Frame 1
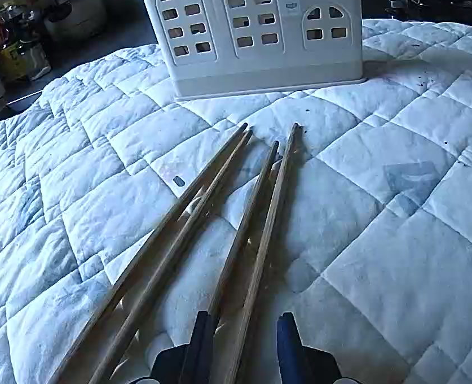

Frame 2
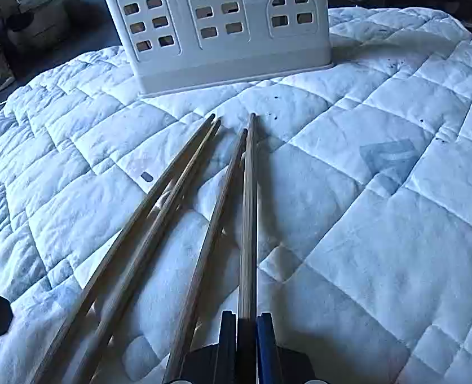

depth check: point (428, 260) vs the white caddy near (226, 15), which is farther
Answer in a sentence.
When point (428, 260) and the white caddy near (226, 15) are compared by camera distance, the farther is the white caddy near (226, 15).
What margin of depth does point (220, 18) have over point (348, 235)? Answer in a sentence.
Point (220, 18) is farther from the camera than point (348, 235) by 11.4 centimeters.
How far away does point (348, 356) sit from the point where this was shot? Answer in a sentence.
From the lens, point (348, 356) is about 11.6 centimeters away.
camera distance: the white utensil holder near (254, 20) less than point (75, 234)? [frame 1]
No.
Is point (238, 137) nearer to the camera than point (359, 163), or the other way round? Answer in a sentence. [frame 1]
Looking at point (359, 163) and point (238, 137), the camera sits closer to point (359, 163).
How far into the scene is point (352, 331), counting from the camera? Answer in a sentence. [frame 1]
Looking through the camera, point (352, 331) is about 13.6 centimeters away.
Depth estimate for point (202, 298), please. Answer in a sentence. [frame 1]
The range from the camera to point (202, 298) is 16.4 centimeters.
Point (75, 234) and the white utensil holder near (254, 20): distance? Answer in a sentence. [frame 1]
The segment joining point (75, 234) and the white utensil holder near (254, 20) has a length of 22.5 centimeters.
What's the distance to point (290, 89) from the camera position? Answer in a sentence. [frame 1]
Point (290, 89) has a depth from the camera of 31.5 centimeters.
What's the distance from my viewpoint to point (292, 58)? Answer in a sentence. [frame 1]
The estimated depth of point (292, 58) from the camera is 29.9 centimeters.
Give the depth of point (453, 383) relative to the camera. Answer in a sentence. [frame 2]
Along the camera's viewing axis, point (453, 383) is 9.7 centimeters out.
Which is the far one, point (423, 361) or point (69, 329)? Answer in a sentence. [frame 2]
Of the pair point (423, 361) and point (69, 329), the one farther out is point (69, 329).
